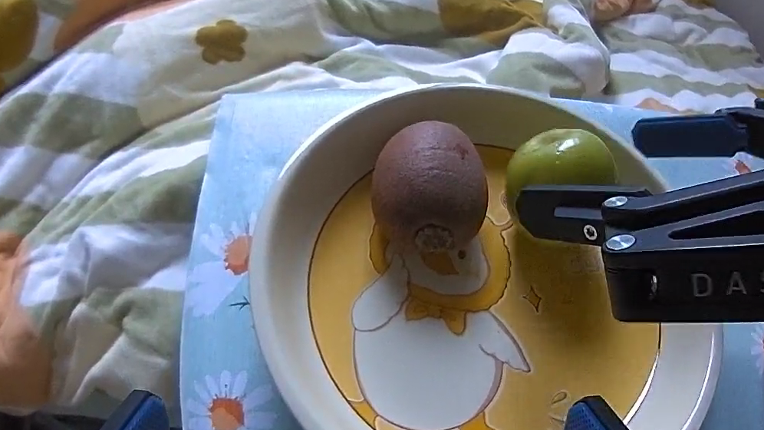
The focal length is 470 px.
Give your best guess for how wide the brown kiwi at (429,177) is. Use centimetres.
4.7 cm
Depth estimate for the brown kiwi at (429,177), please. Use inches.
7.1 in
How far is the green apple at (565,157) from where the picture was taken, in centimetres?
17.6 cm
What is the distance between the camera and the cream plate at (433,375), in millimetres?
177 mm
